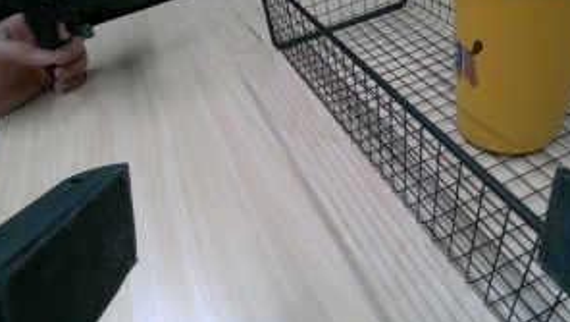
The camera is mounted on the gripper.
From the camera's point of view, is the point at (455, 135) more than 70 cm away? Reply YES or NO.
NO
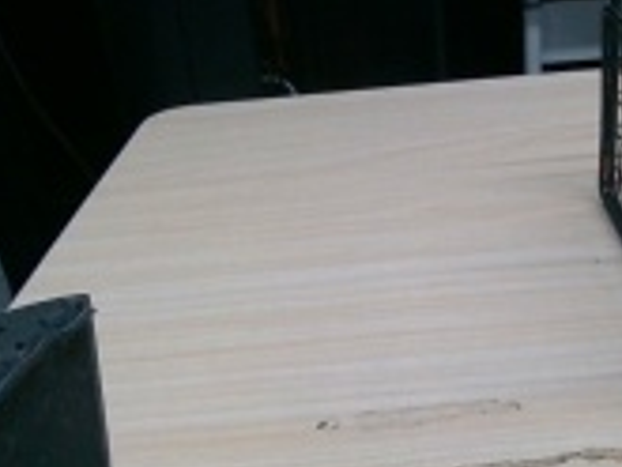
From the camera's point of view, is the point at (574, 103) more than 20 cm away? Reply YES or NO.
YES
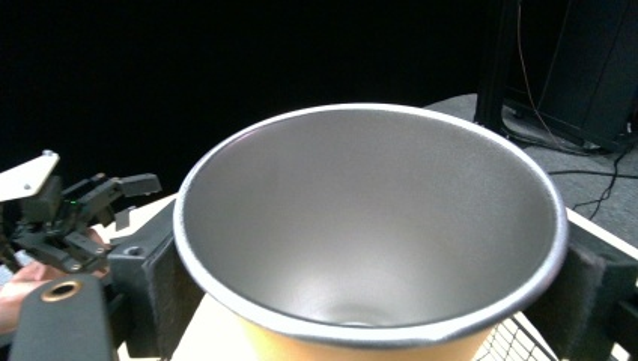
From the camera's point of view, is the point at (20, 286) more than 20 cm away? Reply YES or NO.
YES
